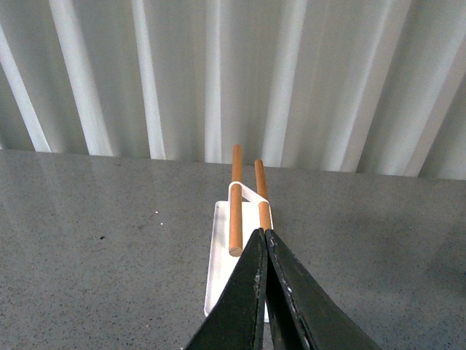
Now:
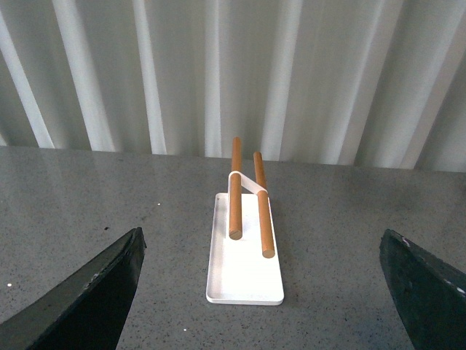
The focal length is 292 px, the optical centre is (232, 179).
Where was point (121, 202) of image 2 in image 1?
[118, 209]
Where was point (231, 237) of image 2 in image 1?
[231, 254]
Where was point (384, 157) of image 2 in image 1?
[388, 164]
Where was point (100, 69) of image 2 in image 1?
[97, 72]
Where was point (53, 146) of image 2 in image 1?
[49, 150]
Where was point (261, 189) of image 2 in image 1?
[262, 201]
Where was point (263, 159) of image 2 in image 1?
[265, 165]
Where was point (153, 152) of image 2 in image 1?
[152, 157]
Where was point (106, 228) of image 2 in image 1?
[102, 237]
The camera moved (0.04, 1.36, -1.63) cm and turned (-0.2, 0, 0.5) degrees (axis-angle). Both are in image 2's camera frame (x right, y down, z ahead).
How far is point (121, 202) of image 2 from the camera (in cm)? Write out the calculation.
Same point in image 1: (118, 209)
Lens distortion: small
Without the rotation = (118, 209) rotated by (0.2, 0, -0.5) degrees = (118, 209)
Shift in y = 209 - 202 = 7 px, too small to triangulate
Depth ~ 57.7 cm
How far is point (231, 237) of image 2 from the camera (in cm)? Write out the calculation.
Same point in image 1: (231, 254)
Lens distortion: small
Without the rotation = (231, 254) rotated by (0.2, 0, -0.5) degrees = (232, 253)
Shift in y = 253 - 237 = 16 px
Pixels from centre = 253 - 179 = 74 px
Depth = (focal length * move down - pixels from centre * move ahead) / shift = (292 * 1.36 - 74 * (-1.63)) / 16 = (397.12 - (-120.62)) / 16 = 517.74 / 16 = 32.4 cm
